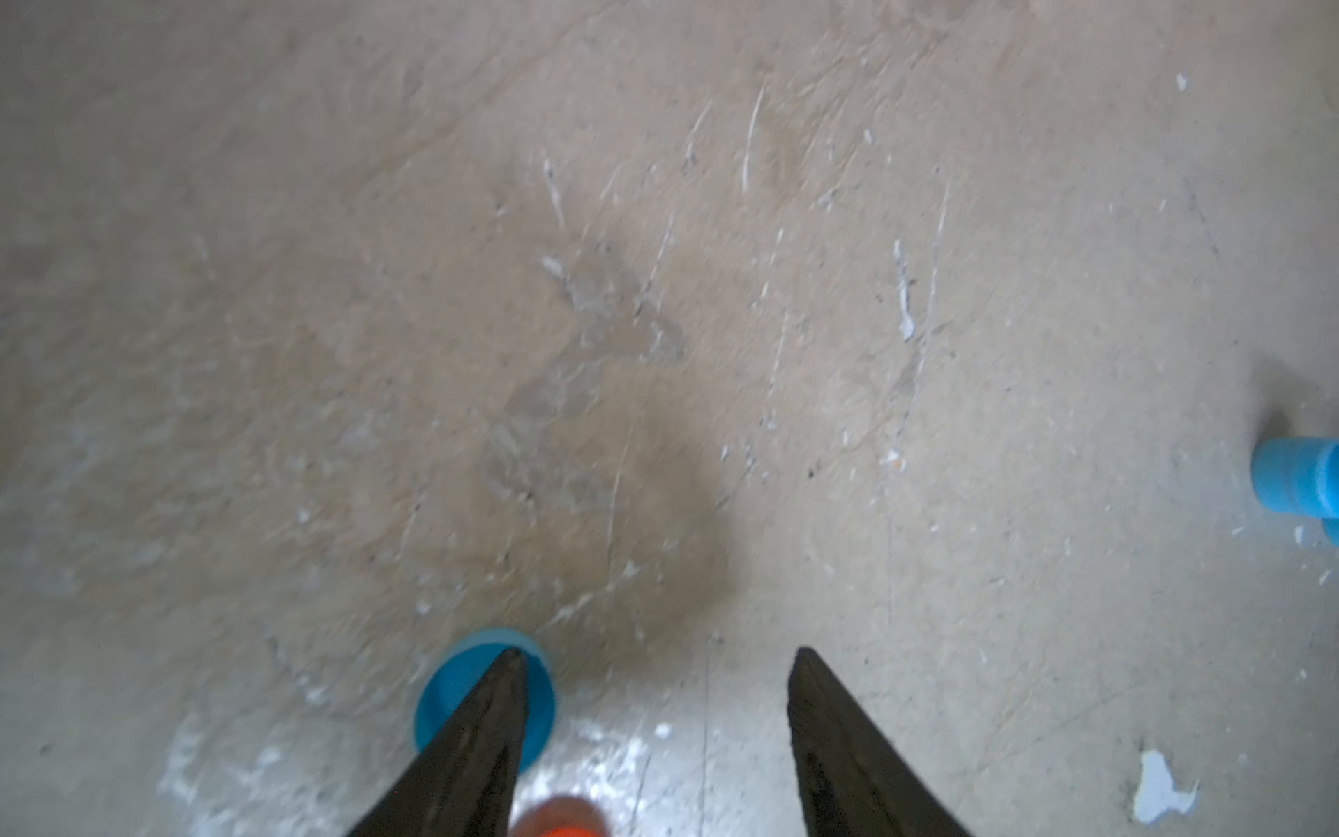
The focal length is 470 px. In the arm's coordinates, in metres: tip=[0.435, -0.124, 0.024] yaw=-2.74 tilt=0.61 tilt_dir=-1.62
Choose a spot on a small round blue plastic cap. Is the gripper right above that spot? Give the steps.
Small round blue plastic cap: pixel (476, 652)
Spot straight below the gripper: (648, 652)
Offset right in the picture ≈ -0.036 m
Offset up in the picture ≈ 0.005 m
Picture right, in the arm's axes = (cos(yaw), sin(yaw)) = (cos(-2.74), sin(-2.74)) = (-0.920, -0.391)
Picture up, in the arm's axes = (-sin(yaw), cos(yaw)) = (0.391, -0.920)
Move = offset right · picture right + offset up · picture up = -0.036 · (-0.920, -0.391) + 0.005 · (0.391, -0.920) = (0.035, 0.009) m
New position = tip + move = (0.435, -0.124) + (0.035, 0.009) = (0.470, -0.115) m
Distance to move = √(0.035² + 0.009²) = 0.036 m
Lined up (within 0.02 m)? 0.036 ≥ 0.02, so no
